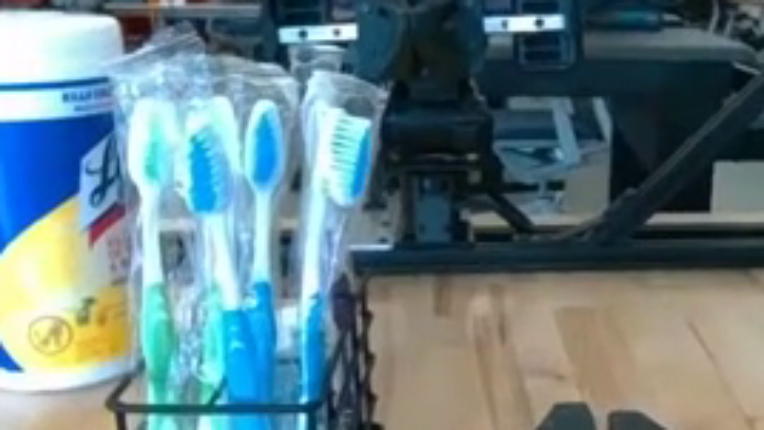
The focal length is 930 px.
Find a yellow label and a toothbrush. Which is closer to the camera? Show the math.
Yellow label: pixel (55, 274), depth ≈ 53.0 cm
Toothbrush: pixel (212, 123), depth ≈ 31.9 cm
Compare the depths: 31.9 < 53.0
Closer: toothbrush
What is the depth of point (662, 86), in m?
1.093
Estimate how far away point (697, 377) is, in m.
0.574
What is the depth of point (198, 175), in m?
0.316
